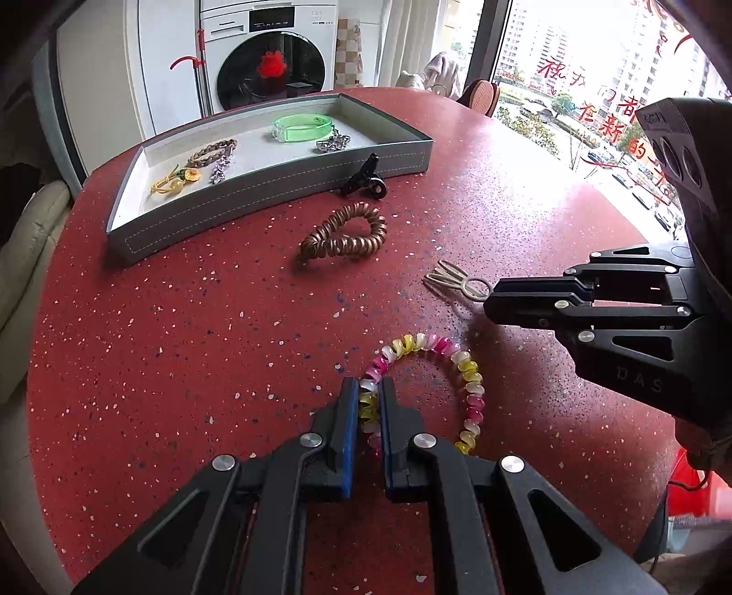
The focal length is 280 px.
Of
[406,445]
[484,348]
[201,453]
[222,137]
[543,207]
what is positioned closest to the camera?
[406,445]

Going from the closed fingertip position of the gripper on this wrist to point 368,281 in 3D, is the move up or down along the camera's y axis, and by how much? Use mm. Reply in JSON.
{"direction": "up", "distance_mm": 54}

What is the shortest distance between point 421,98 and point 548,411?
1.975 feet

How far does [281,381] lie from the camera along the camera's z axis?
0.130 metres

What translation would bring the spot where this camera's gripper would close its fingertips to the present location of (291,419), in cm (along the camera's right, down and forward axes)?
(-3.6, 1.4, -1.0)

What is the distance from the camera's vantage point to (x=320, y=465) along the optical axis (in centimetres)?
7.0

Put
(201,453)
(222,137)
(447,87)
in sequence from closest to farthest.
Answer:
(201,453)
(222,137)
(447,87)

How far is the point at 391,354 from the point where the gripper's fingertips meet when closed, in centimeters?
2.0

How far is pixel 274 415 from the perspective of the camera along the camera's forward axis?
0.395 feet

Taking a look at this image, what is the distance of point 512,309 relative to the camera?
0.134 m

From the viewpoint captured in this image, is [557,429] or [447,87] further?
[447,87]

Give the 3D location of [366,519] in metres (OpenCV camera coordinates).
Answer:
(-0.001, 0.089, 0.098)

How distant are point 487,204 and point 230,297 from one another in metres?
0.229

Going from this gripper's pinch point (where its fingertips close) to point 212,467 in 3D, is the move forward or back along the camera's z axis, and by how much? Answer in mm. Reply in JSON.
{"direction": "back", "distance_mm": 71}

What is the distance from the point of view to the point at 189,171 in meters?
0.212

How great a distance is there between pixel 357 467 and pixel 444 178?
0.258 metres

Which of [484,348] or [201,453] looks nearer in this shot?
[201,453]

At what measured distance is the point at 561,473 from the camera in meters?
0.110

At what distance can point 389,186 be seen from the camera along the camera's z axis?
0.760ft

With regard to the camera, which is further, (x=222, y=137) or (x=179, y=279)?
(x=222, y=137)

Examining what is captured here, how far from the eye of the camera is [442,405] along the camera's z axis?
0.425 feet

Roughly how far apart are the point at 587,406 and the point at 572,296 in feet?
0.267

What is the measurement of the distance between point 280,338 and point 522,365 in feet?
0.450

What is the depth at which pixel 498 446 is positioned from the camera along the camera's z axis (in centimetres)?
12.0

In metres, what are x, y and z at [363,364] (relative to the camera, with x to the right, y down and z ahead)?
(-0.003, 0.025, 0.139)

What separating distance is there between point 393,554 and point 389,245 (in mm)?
180

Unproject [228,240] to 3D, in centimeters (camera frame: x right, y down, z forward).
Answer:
(-10.1, -5.2, 18.0)
